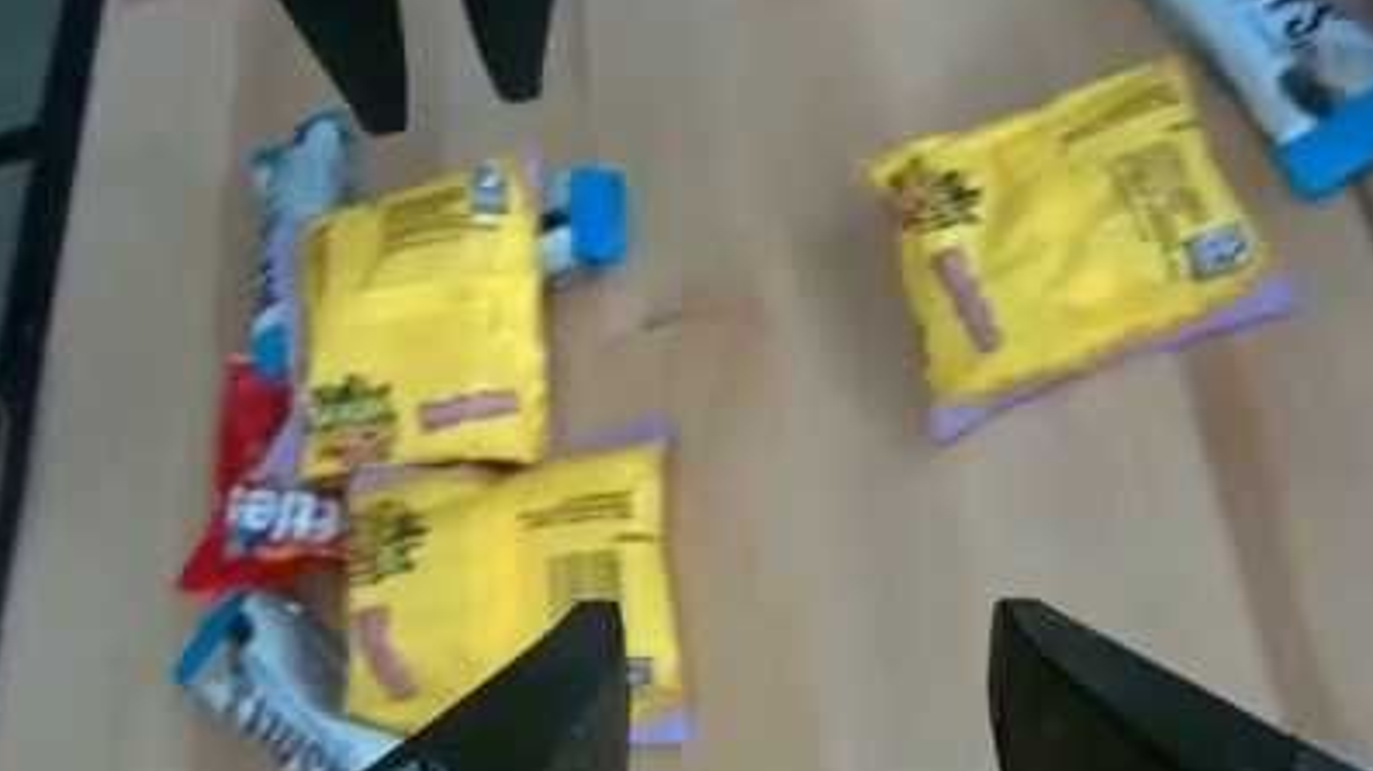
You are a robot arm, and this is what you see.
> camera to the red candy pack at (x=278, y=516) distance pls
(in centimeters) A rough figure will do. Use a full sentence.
The red candy pack at (x=278, y=516) has a depth from the camera of 27cm.
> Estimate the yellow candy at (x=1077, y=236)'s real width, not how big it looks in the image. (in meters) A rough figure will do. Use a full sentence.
The yellow candy at (x=1077, y=236) has a width of 0.07m.
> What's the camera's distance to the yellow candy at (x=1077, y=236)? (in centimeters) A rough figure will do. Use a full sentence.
The z-distance from the camera to the yellow candy at (x=1077, y=236) is 24cm.
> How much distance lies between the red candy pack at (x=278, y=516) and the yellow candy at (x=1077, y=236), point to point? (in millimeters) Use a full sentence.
In the real scene, the red candy pack at (x=278, y=516) and the yellow candy at (x=1077, y=236) are separated by 195mm, point to point.
